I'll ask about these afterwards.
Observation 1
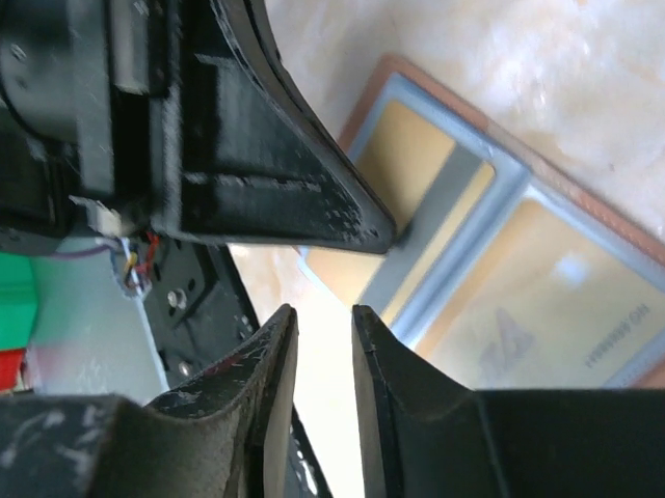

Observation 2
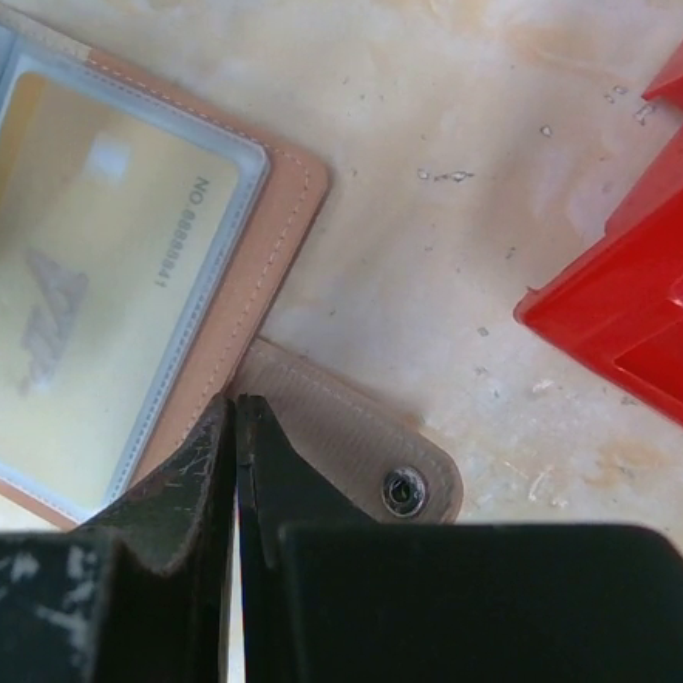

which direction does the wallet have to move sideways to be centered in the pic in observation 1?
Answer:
left
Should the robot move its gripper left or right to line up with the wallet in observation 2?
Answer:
left
